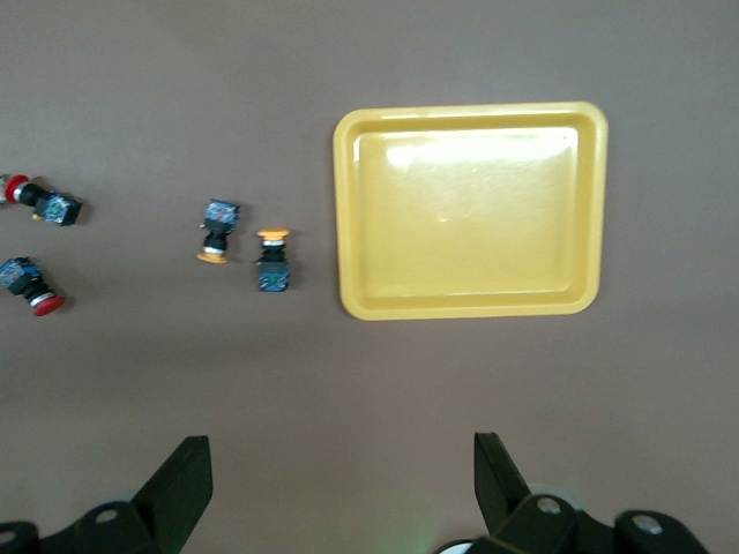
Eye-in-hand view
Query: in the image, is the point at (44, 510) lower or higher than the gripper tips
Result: In the image, the point at (44, 510) appears lower than the gripper tips.
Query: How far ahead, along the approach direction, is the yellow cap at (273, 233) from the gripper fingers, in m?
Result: Around 0.416 m to go.
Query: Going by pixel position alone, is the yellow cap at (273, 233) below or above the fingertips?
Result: The yellow cap at (273, 233) appears above the fingertips in the photo.
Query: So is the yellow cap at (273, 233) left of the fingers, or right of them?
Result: Left.
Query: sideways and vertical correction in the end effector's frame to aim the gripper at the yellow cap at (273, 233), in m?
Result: It's 0.111 m left and 0.070 m up in the gripper's frame.
